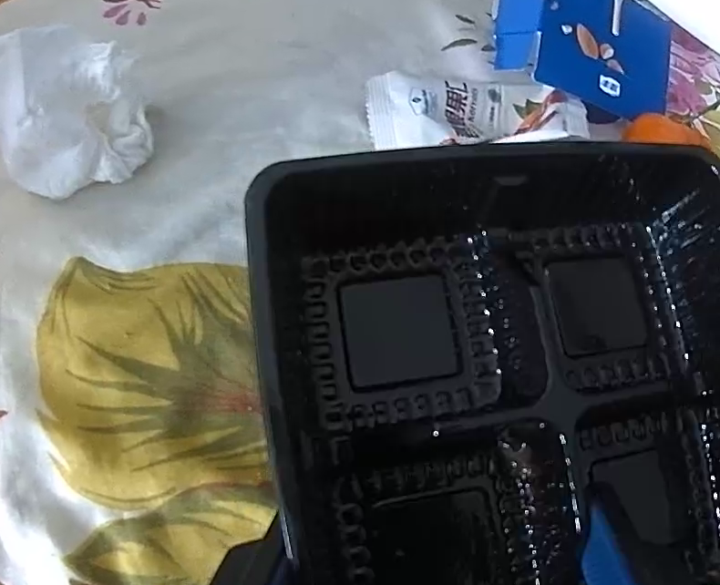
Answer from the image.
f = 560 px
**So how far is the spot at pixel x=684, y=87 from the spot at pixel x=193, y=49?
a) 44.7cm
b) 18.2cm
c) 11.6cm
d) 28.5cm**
d)

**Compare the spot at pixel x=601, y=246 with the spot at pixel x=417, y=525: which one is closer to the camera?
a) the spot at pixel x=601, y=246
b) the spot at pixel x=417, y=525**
b)

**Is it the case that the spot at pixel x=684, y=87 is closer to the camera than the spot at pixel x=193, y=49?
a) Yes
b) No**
b)

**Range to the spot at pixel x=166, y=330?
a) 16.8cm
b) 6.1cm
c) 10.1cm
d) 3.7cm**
a)

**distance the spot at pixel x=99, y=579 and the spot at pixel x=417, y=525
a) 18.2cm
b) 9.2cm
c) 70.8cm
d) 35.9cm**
b)

